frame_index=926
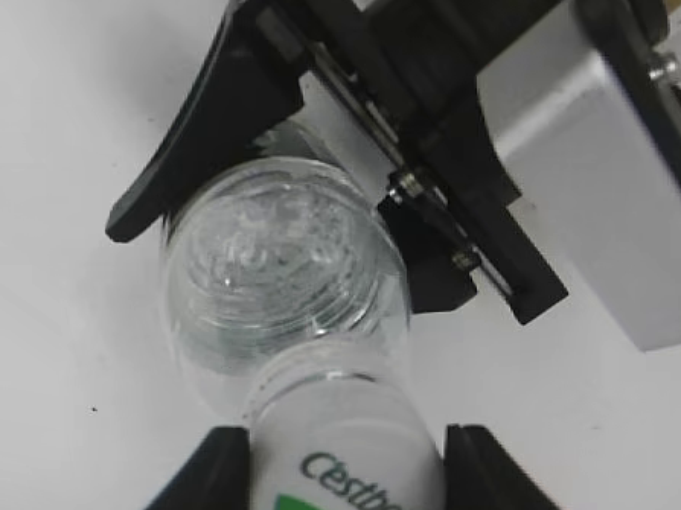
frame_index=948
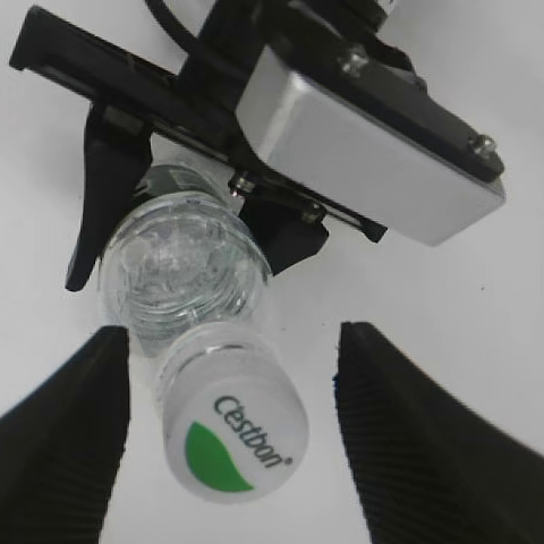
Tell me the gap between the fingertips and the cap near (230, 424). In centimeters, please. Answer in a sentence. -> The cap near (230, 424) sits 1.4 centimetres from the gripper's fingertips.
